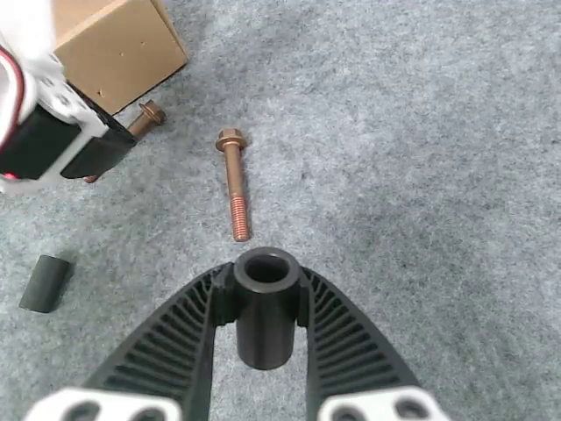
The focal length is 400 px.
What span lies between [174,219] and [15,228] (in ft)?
0.394

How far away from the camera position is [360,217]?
230mm

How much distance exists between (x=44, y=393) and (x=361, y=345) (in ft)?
0.730

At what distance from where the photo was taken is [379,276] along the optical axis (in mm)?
215

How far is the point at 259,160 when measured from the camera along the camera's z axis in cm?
25.9

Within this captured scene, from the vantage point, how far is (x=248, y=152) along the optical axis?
0.263 m

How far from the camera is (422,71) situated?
10.10 inches

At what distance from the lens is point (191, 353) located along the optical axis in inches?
3.59

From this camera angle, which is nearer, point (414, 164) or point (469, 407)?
point (469, 407)

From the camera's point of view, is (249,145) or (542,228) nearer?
(542,228)

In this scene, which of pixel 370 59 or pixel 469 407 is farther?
pixel 370 59

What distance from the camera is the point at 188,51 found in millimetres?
310

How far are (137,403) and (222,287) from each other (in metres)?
0.046

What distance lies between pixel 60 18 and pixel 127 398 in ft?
0.828

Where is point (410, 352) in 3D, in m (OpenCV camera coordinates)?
(0.066, 0.073, 0.199)

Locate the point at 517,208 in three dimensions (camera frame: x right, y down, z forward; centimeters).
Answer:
(12.8, 0.2, 21.3)

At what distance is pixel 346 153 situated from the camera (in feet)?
0.809

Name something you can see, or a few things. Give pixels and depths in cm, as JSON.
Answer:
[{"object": "loose sleeve", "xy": [46, 283], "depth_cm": 24.4}, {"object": "black sleeve", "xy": [266, 307], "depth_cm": 11.4}]
